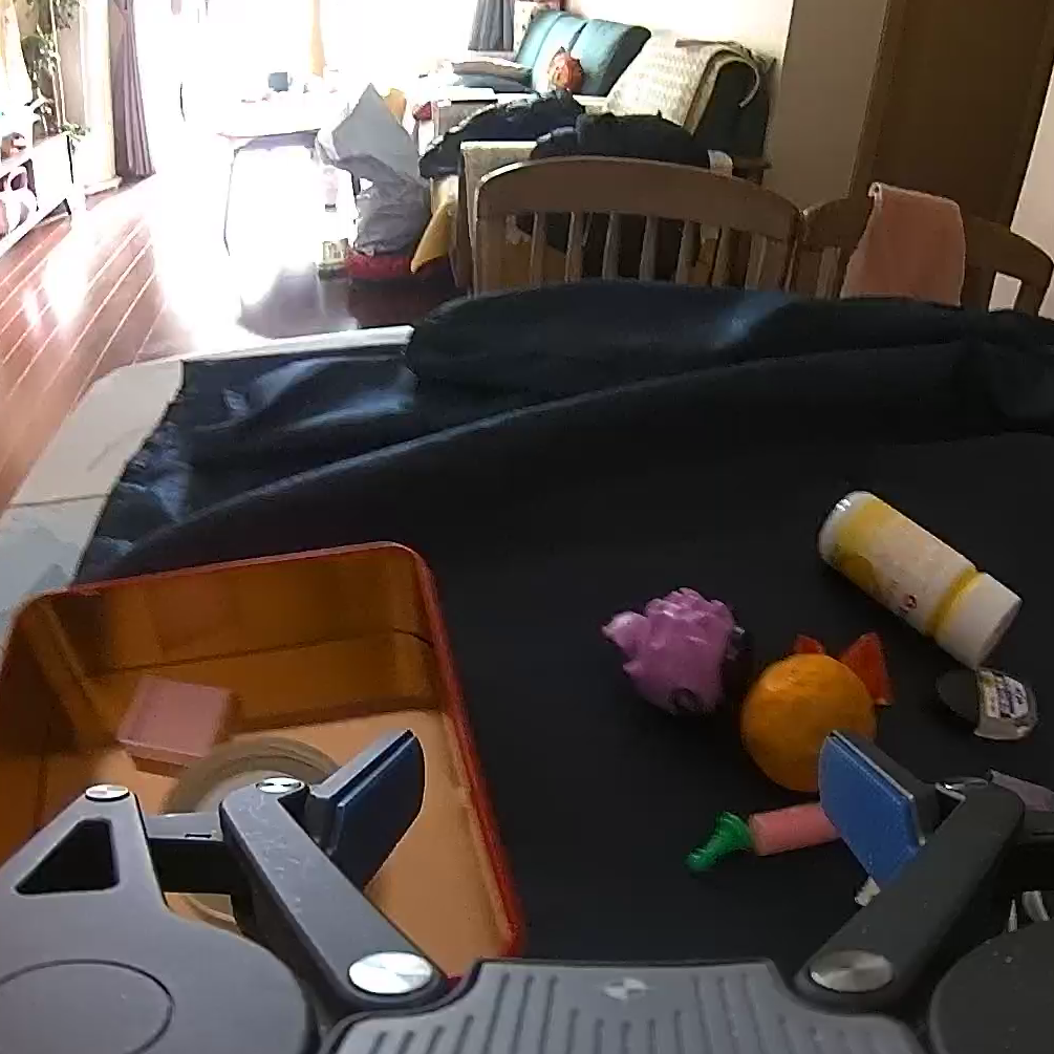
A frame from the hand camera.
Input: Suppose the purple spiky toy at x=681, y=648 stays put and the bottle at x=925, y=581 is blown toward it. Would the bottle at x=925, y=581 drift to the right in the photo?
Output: no
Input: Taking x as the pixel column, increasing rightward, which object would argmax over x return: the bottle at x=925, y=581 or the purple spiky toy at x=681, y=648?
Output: the bottle
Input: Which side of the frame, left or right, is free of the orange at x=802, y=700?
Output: left
